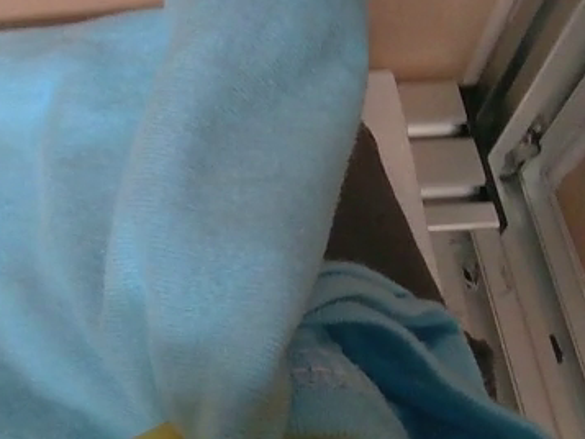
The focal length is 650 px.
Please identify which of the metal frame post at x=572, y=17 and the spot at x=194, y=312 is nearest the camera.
spot at x=194, y=312
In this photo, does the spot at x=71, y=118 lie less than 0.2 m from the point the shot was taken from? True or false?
true
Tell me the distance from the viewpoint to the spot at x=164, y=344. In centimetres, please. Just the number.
7.6
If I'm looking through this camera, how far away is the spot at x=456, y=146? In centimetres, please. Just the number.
26.3
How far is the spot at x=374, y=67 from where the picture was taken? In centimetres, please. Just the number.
26.7
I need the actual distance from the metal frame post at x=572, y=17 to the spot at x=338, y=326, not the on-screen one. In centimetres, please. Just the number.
17.7
